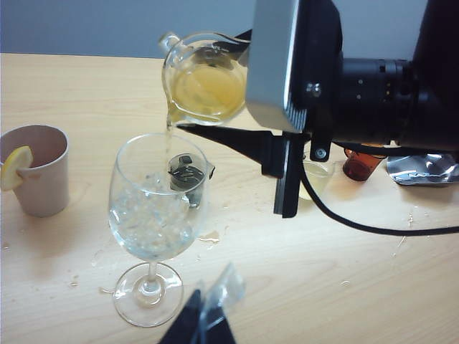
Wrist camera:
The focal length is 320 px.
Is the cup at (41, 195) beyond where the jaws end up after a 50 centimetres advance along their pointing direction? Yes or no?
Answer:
No
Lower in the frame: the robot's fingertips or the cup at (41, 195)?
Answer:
The robot's fingertips
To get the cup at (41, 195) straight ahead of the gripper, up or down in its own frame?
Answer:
Down
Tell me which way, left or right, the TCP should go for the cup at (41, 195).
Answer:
left
